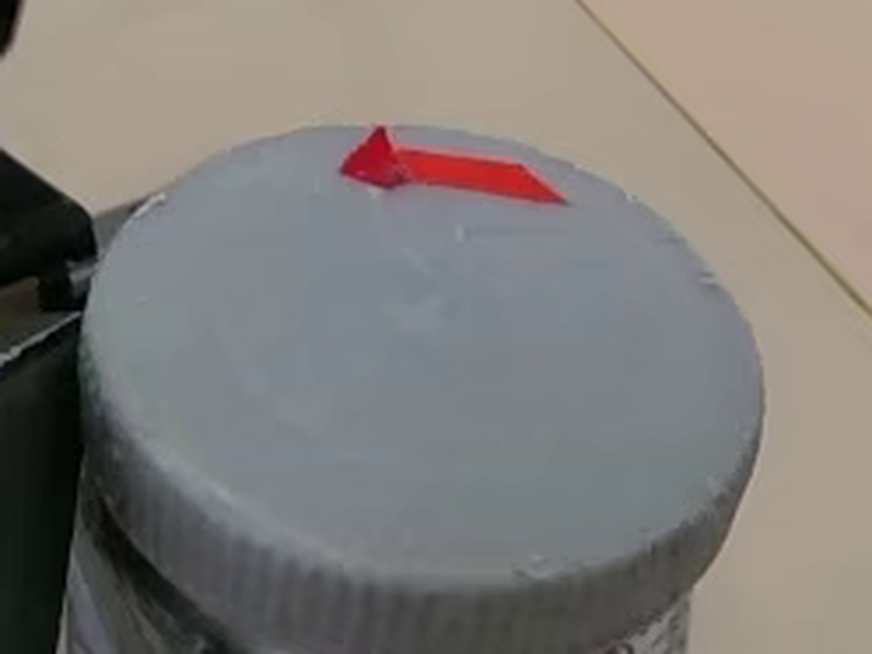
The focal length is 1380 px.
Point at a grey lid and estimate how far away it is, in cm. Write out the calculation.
Position in the image: (411, 424)
Edges: (85, 400), (761, 400)
Size in the image = 761 - 85 = 676 px
Physical size ≈ 4.6 cm
Depth = focal length · physical size / size in the image = 1380 · 4.6 / 676 = 9.4 cm
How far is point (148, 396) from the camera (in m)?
0.09
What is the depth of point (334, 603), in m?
0.08
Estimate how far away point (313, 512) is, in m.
0.08
